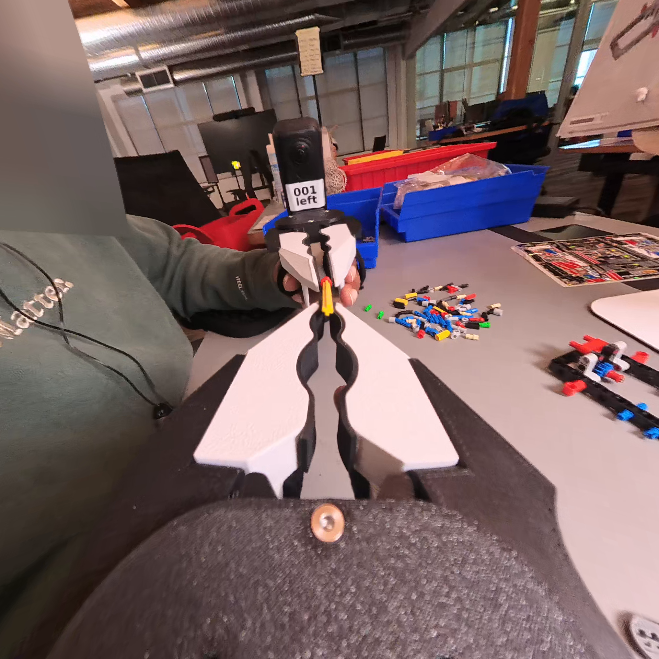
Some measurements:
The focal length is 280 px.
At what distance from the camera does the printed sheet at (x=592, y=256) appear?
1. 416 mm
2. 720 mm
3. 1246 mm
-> 1
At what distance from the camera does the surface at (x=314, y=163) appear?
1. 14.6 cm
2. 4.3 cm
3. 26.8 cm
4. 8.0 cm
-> 3
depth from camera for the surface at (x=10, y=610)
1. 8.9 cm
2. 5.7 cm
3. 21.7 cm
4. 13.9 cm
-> 4
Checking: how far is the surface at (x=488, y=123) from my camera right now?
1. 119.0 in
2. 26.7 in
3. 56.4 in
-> 1
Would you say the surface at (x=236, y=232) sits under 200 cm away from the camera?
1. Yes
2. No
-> 1
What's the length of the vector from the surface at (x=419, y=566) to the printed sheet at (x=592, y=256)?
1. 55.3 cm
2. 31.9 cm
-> 1
